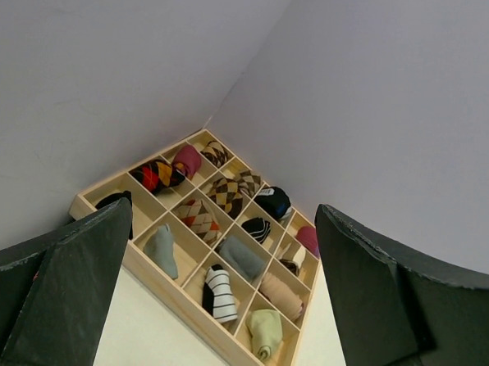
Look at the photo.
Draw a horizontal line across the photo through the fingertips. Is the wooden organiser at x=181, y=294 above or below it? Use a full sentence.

The wooden organiser at x=181, y=294 appears below the fingertips in the photo.

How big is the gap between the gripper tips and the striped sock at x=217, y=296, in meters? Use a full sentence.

Right now, the striped sock at x=217, y=296 is 0.431 m from the gripper tips.

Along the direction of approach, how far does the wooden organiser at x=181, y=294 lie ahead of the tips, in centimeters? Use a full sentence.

The approach-axis offset between the TCP and the wooden organiser at x=181, y=294 is 8.6 cm.

